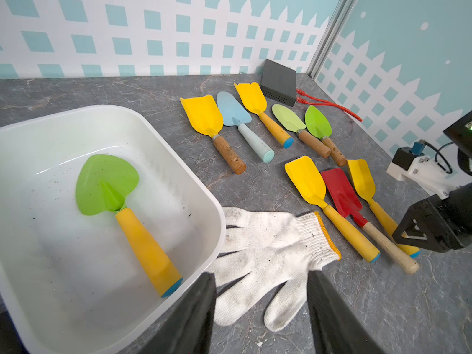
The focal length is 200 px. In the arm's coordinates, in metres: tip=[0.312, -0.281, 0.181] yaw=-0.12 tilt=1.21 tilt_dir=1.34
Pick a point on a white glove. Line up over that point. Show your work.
White glove: at (284, 246)
Going straight down, the gripper lands at: (214, 325)
Offset right in the image ≈ 0.088 m
Offset up in the image ≈ 0.090 m
Image right, in the arm's axes = (cos(yaw), sin(yaw)) = (cos(-0.12), sin(-0.12)) = (0.993, -0.120)
Image up, in the arm's axes = (-sin(yaw), cos(yaw)) = (0.120, 0.993)
Move = offset right * image right + offset up * image up = 0.088 * (0.993, -0.120) + 0.090 * (0.120, 0.993) = (0.098, 0.079) m
Target = tip + move = (0.312, -0.281) + (0.098, 0.079) = (0.410, -0.202) m
Length of the move = sqrt(0.098^2 + 0.079^2) = 0.126 m
Lined up already (within 0.02 m)? 0.126 >= 0.02, so no
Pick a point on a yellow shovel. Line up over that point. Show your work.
Yellow shovel: at (303, 173)
Going straight down, the gripper lands at: (214, 325)
Offset right in the image ≈ 0.136 m
Offset up in the image ≈ 0.224 m
Image right, in the arm's axes = (cos(yaw), sin(yaw)) = (cos(-0.12), sin(-0.12)) = (0.993, -0.120)
Image up, in the arm's axes = (-sin(yaw), cos(yaw)) = (0.120, 0.993)
Move = offset right * image right + offset up * image up = 0.136 * (0.993, -0.120) + 0.224 * (0.120, 0.993) = (0.162, 0.206) m
Target = tip + move = (0.312, -0.281) + (0.162, 0.206) = (0.474, -0.075) m
Length of the move = sqrt(0.162^2 + 0.206^2) = 0.262 m
Lined up already (within 0.02 m)? 0.262 >= 0.02, so no
